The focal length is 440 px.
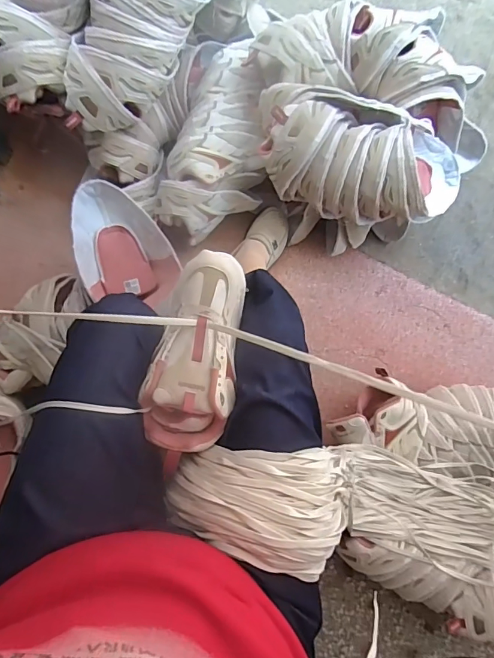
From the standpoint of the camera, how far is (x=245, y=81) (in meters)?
0.852

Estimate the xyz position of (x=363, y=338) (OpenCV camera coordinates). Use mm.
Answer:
(256, 22, 970)

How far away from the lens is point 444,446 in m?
0.820

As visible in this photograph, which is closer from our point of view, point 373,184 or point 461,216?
point 373,184

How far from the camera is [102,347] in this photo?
482 millimetres

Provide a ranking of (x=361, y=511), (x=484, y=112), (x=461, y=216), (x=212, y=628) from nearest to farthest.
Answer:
(x=212, y=628)
(x=361, y=511)
(x=461, y=216)
(x=484, y=112)

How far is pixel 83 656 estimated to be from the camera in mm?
238

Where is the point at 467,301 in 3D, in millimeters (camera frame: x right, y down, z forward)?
(532, -67, 1066)

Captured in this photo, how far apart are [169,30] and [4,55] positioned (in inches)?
11.16

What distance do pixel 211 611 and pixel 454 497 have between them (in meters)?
0.663

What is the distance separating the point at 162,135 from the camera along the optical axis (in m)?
0.915

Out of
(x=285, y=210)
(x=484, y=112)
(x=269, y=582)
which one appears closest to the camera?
(x=269, y=582)

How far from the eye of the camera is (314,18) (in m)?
0.859

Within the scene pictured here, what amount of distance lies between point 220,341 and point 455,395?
1.946ft

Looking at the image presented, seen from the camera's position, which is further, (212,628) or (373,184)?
(373,184)

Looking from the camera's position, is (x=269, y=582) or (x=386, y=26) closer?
(x=269, y=582)

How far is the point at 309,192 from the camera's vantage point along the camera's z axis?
2.699 feet

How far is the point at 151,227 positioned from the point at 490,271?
856 mm

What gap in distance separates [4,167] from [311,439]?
34.60 inches

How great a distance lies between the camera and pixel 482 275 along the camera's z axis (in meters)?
1.098

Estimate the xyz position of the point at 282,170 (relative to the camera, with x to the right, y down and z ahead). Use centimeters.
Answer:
(6.4, -28.3, 79.2)

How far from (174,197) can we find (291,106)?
260mm

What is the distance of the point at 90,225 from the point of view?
69.3 centimetres
